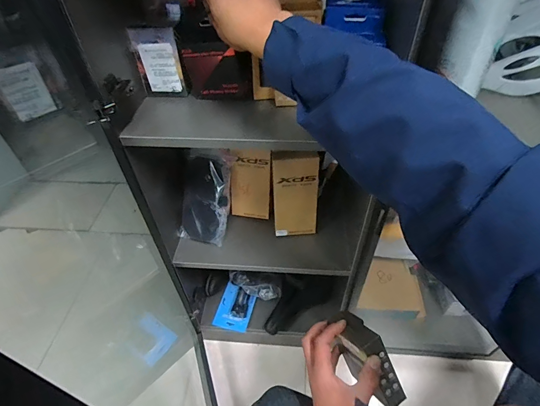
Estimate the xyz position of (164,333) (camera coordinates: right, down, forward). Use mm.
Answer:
(-288, 356, 898)

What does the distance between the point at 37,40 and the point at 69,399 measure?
48.7cm

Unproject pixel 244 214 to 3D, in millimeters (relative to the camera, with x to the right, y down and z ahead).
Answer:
(-59, 28, 767)

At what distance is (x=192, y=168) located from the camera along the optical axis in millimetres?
686

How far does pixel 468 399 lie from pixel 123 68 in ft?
3.362

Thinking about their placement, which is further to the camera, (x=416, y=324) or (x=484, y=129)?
(x=416, y=324)

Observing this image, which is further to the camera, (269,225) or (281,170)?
(269,225)

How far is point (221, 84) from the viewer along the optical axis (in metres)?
0.523

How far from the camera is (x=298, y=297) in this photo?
0.947m

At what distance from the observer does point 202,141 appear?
1.565 ft

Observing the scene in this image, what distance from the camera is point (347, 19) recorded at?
1.488ft

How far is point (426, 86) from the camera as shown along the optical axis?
0.278m

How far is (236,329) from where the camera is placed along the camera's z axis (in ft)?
2.980

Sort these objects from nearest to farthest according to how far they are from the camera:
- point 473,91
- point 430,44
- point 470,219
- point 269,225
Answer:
point 470,219, point 430,44, point 473,91, point 269,225

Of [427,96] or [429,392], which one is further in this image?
[429,392]

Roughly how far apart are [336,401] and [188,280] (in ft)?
1.637

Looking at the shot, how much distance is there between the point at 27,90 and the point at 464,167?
0.553 m

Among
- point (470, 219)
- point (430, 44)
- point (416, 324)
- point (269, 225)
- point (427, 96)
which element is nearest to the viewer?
point (470, 219)

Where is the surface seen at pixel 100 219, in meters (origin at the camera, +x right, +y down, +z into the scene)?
(-0.649, 0.062, 1.262)

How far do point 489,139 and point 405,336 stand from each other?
2.545 feet

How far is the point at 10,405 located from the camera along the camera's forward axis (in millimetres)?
110

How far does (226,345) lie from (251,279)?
239 mm

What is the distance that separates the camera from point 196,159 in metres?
0.679
